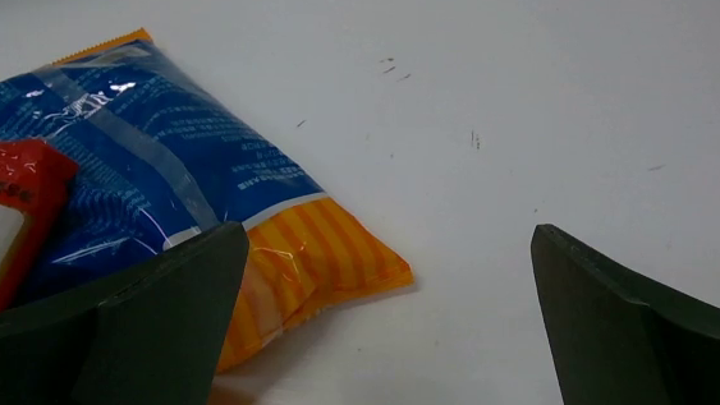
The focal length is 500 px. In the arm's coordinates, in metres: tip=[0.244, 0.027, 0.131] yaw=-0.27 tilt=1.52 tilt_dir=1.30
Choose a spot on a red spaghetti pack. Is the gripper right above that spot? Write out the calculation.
Red spaghetti pack: at (30, 174)
Where the gripper would land: (393, 361)
Error right in the image ≈ -0.153 m
Error up in the image ≈ 0.050 m
Image right, in the arm's axes = (cos(yaw), sin(yaw)) = (cos(-0.27), sin(-0.27)) = (0.964, -0.267)
Image up, in the arm's axes = (-sin(yaw), cos(yaw)) = (0.267, 0.964)
Move = error right * image right + error up * image up = -0.153 * (0.964, -0.267) + 0.050 * (0.267, 0.964) = (-0.134, 0.089) m
Goal = tip + move = (0.244, 0.027) + (-0.134, 0.089) = (0.110, 0.116) m
Length of the move = sqrt((-0.134)^2 + 0.089^2) = 0.161 m
Lined up (within 0.02 m)? 0.161 >= 0.02, so no
